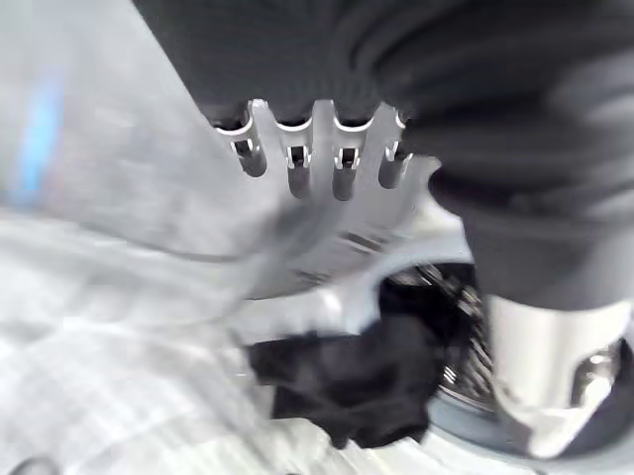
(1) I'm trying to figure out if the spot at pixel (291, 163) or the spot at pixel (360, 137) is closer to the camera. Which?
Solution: That's the spot at pixel (360, 137).
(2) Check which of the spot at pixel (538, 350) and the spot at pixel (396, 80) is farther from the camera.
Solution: The more distant is the spot at pixel (538, 350).
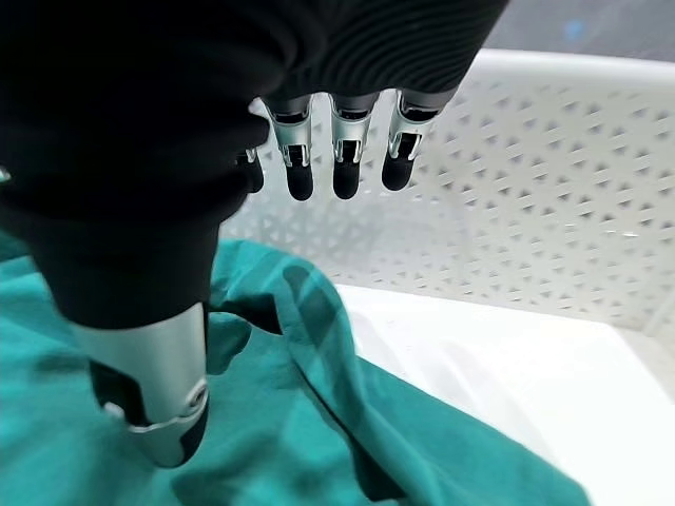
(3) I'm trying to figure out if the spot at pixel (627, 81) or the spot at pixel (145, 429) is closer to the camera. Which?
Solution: That's the spot at pixel (145, 429).
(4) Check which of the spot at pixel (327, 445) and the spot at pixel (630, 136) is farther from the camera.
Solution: The more distant is the spot at pixel (630, 136).
